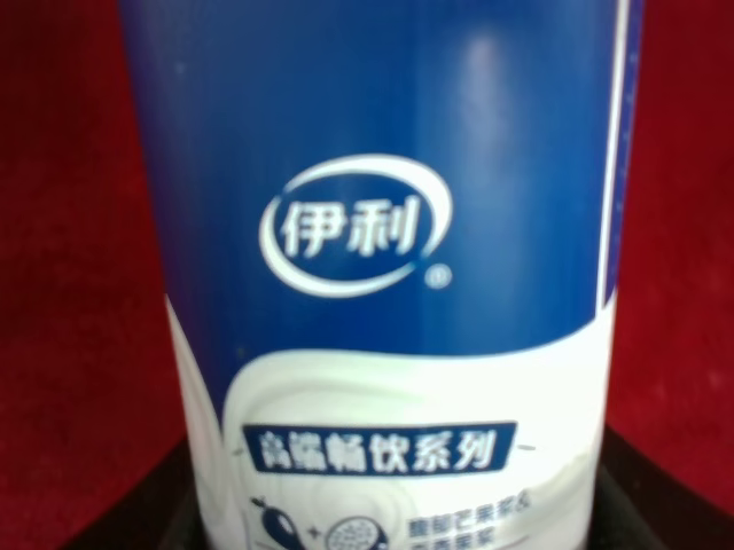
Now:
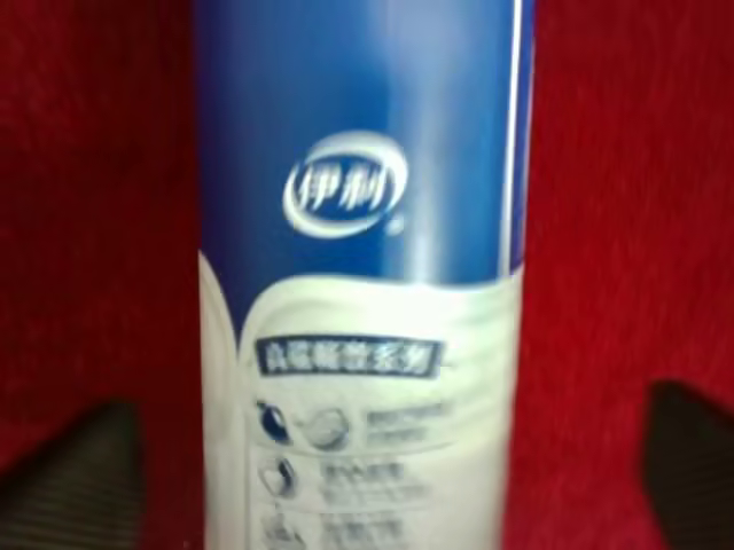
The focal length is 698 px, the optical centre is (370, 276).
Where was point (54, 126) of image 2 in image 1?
[93, 141]
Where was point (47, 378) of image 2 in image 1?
[105, 314]
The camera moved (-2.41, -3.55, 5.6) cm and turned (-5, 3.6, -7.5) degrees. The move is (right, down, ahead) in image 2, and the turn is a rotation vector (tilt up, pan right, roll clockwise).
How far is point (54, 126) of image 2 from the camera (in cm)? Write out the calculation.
Match in image 1: (93, 141)
Lens distortion: small
With the camera's turn undone = (93, 141) rotated by (5, -3.6, 7.5) degrees = (59, 32)
Parallax in y = 32 - 126 = -94 px
Pixels from centre = 32 - 276 = -244 px
Depth = (focal length · move down - pixels from centre · move ahead) / parallax = (698 · (-3.55) - (-244) · 5.6) / (-94) = (-2477.9 - (-1366.4)) / (-94) = -1111.5 / (-94) = 11.8 cm
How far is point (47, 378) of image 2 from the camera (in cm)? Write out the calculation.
Match in image 1: (105, 314)
Lens distortion: small
With the camera's turn undone = (105, 314) rotated by (5, -3.6, 7.5) degrees = (54, 215)
Parallax in y = 215 - 378 = -163 px
Pixels from centre = 215 - 276 = -61 px
Depth = (focal length · move down - pixels from centre · move ahead) / parallax = (698 · (-3.55) - (-61) · 5.6) / (-163) = (-2477.9 - (-341.6)) / (-163) = -2136.3 / (-163) = 13.1 cm
